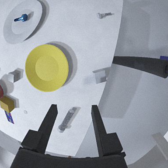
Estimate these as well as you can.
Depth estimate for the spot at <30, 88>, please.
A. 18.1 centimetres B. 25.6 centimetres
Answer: B.
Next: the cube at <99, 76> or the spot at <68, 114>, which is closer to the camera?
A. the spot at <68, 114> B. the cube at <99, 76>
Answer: B.
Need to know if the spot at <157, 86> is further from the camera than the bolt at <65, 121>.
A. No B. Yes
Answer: B.
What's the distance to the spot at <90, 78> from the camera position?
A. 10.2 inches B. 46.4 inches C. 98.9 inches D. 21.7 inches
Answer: A.
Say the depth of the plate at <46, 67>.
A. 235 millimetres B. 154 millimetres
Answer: A.
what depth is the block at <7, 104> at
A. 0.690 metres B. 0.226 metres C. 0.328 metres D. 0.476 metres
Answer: B.
